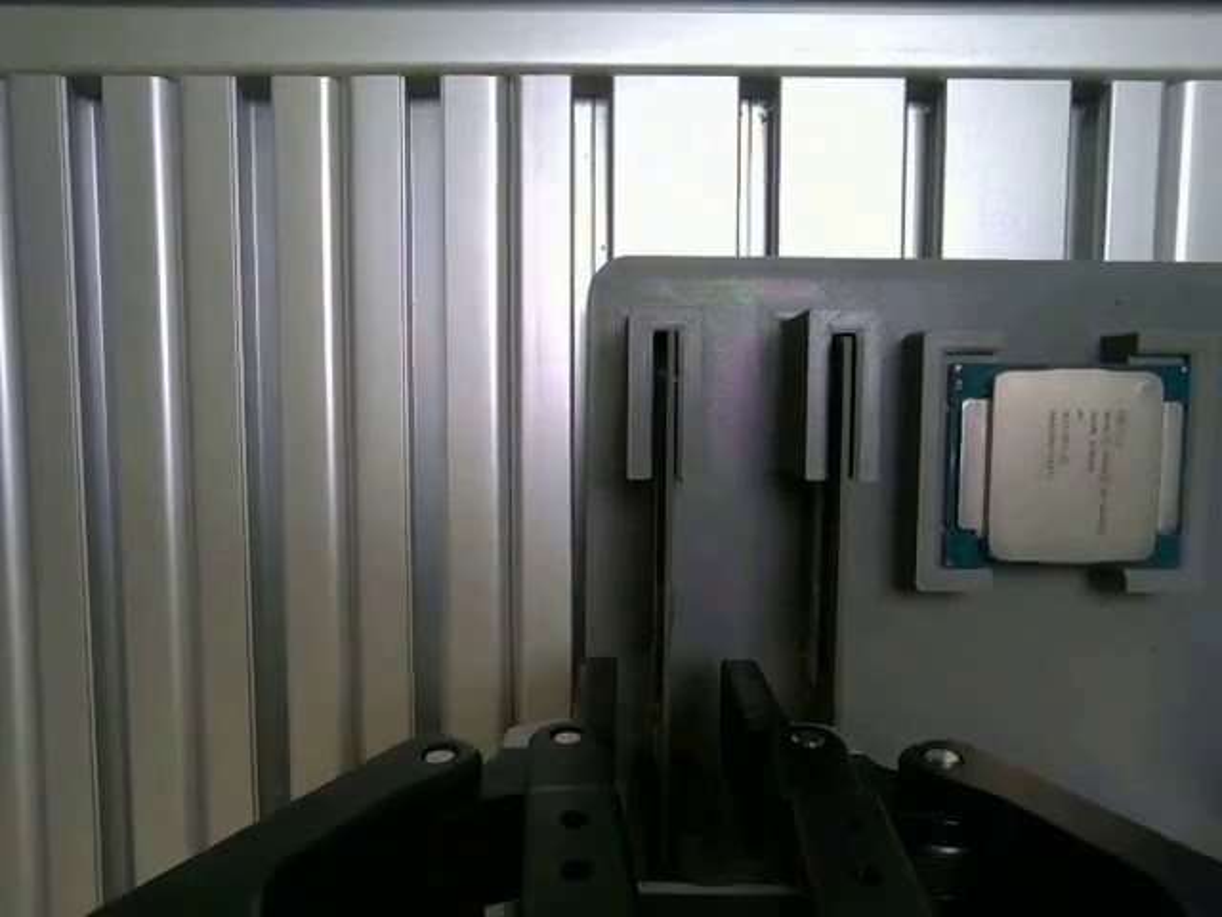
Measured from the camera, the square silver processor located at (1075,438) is 16.1 cm away.
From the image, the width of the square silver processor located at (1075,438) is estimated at 3.7 cm.
